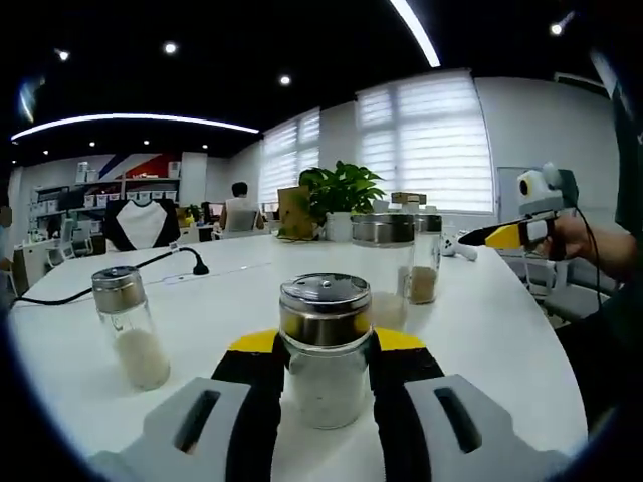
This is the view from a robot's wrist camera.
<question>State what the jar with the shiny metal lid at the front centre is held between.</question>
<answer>The jar is between the two dark jaws of the gripper.</answer>
<question>Give me the depth of pixel (x=302, y=185).</question>
<answer>Approximately 37.8 inches.</answer>
<question>Could you check which is nearer to the camera, the spot located at (x=482, y=331) or the potted plant located at (x=342, y=191)?</question>
<answer>The spot located at (x=482, y=331).</answer>
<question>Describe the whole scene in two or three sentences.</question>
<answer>A gripper reaches over a white table in an office, with several metal-lidded glass jars and a leafy plant on it. On the right, a hand holds another gripper with a yellow tip. Behind the table are people, shelves and bright windows with blinds under a black ceiling.</answer>
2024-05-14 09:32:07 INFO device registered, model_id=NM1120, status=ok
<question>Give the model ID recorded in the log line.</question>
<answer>The model ID is NM1120.</answer>
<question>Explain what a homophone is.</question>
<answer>A homophone is a word that sounds the same as another word but has a different meaning, such as "flour" and "flower".</answer>
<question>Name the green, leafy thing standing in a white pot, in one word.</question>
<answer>Plant</answer>
